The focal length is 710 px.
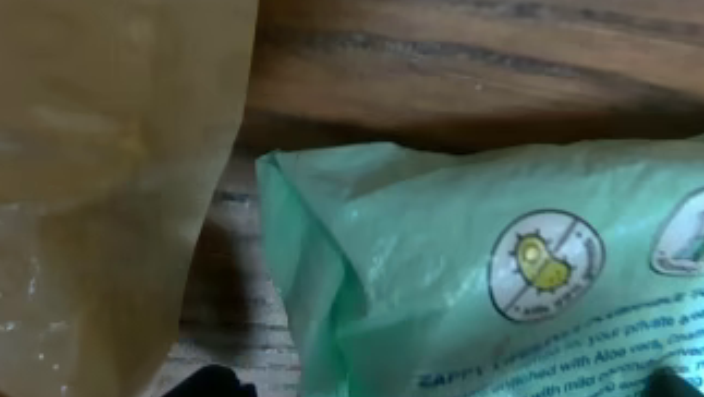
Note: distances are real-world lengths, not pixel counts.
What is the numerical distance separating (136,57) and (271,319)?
47 millimetres

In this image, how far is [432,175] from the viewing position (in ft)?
0.246

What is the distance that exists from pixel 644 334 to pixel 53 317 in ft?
0.223

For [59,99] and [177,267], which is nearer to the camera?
[59,99]

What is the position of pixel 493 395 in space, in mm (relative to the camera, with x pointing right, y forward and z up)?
(16, 81, -22)

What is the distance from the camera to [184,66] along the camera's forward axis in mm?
73

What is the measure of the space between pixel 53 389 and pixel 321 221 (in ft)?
0.132

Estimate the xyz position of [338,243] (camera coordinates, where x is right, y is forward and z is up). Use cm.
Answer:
(-0.1, 7.3, -0.4)

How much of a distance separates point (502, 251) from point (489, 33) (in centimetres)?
2.9

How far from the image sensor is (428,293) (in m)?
0.074

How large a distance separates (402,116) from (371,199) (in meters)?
0.021

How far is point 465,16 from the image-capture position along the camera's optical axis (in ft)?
0.278

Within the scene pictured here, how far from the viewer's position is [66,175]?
0.075 m

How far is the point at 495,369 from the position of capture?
3.10 inches

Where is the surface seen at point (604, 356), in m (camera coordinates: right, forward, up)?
(0.030, 0.082, -0.019)

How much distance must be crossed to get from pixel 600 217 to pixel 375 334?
27 millimetres

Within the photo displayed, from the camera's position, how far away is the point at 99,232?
8.2 centimetres

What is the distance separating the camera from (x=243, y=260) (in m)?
0.100

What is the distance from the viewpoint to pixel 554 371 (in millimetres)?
81
